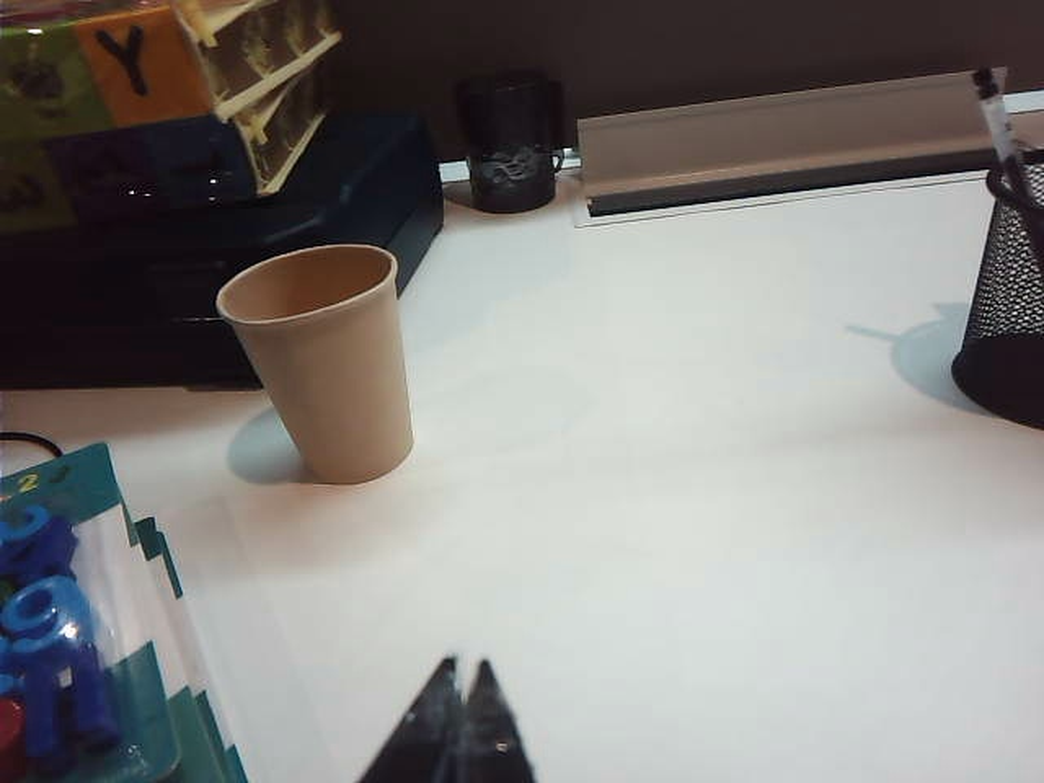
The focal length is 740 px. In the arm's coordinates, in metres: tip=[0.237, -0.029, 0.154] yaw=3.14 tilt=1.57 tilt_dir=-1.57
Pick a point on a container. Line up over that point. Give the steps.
Container: at (1007, 294)
Spot straight below the gripper: below the image
Gap right in the image: about 0.203 m
Gap up in the image: about 0.238 m
Image right, in the arm's axes = (cos(yaw), sin(yaw)) = (cos(3.14), sin(3.14)) = (-1.000, 0.002)
Image up, in the arm's axes = (-sin(yaw), cos(yaw)) = (-0.002, -1.000)
Move = gap right * image right + gap up * image up = 0.203 * (-1.000, 0.002) + 0.238 * (-0.002, -1.000) = (-0.203, -0.238) m
Goal = tip + move = (0.237, -0.029) + (-0.203, -0.238) = (0.034, -0.267) m
Distance to move = sqrt((-0.203)^2 + (-0.238)^2) = 0.313 m
Lined up before the move (within 0.02 m)? 0.313 >= 0.02, so no
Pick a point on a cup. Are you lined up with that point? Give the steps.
Cup: at (322, 359)
Spot straight below the gripper: below the image
Gap right in the image: about -0.087 m
Gap up in the image: about 0.207 m
Image right, in the arm's axes = (cos(yaw), sin(yaw)) = (cos(3.14), sin(3.14)) = (-1.000, 0.002)
Image up, in the arm's axes = (-sin(yaw), cos(yaw)) = (-0.002, -1.000)
Move = gap right * image right + gap up * image up = -0.087 * (-1.000, 0.002) + 0.207 * (-0.002, -1.000) = (0.087, -0.207) m
Goal = tip + move = (0.237, -0.029) + (0.087, -0.207) = (0.324, -0.236) m
Distance to move = sqrt(0.087^2 + (-0.207)^2) = 0.225 m
Lined up (within 0.02 m)? 0.225 >= 0.02, so no
